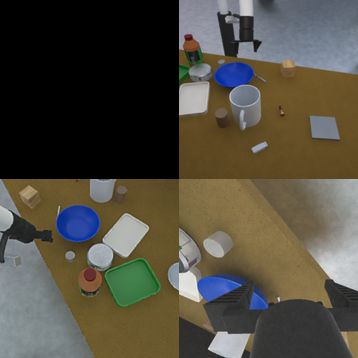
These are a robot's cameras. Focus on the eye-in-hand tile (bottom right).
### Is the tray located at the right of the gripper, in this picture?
No.

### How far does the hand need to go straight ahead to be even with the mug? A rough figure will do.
Roughly 2 inches.

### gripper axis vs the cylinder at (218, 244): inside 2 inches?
No.

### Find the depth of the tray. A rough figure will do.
11 inches.

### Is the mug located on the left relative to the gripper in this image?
Yes.

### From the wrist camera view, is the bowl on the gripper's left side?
Yes.

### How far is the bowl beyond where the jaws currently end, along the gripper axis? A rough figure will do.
Roughly 4 inches.

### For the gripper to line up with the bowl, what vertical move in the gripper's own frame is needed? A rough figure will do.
Shift 3 inches down to line up.

